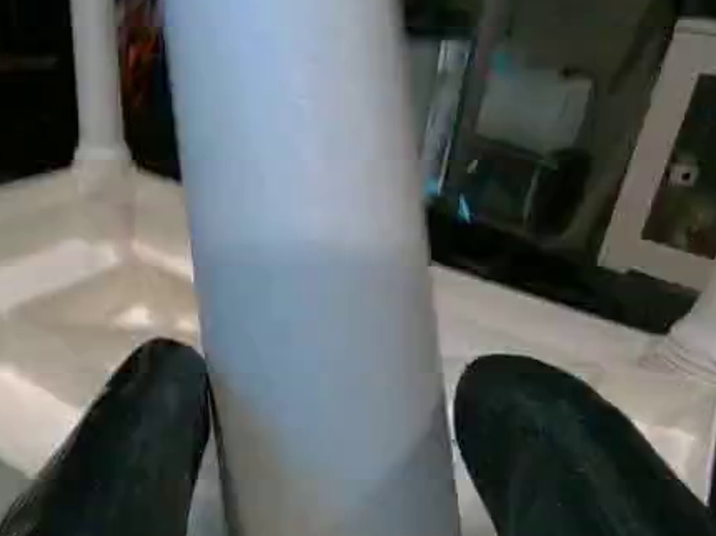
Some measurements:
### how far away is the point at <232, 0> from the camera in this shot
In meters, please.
Somewhere near 0.086 meters.

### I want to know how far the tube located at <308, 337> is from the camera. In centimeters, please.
It's 8.3 centimeters away.

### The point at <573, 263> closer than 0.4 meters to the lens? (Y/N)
N

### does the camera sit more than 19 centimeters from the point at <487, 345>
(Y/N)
Y

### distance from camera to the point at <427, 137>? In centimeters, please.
Estimated at 229.3 centimeters.

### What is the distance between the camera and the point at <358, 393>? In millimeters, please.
The point at <358, 393> sits about 83 millimeters away.

